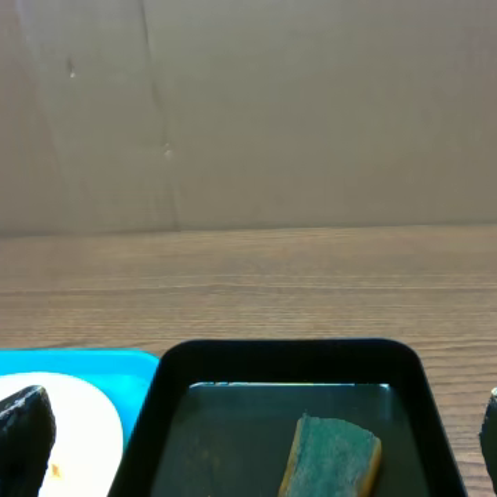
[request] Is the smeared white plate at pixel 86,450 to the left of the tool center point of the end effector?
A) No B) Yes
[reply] B)
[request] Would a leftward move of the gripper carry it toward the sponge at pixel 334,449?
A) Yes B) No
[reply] B)
